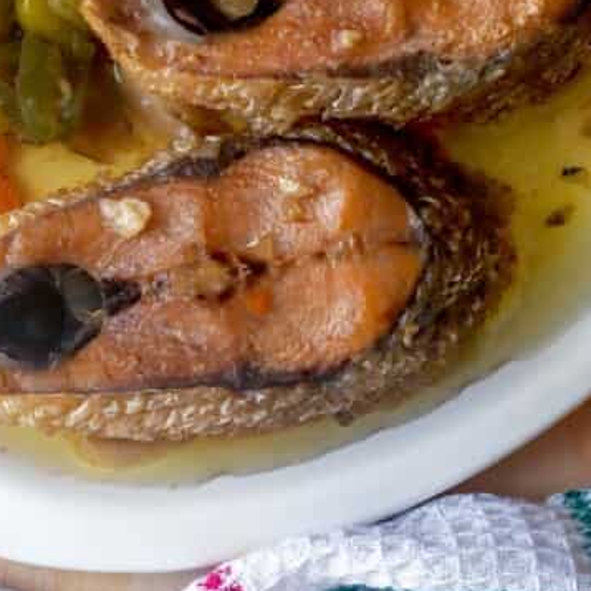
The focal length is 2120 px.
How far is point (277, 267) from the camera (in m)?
0.463
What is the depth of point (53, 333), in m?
0.463
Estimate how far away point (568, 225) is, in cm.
49.7
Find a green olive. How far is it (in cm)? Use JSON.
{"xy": [48, 91], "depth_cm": 48.8}
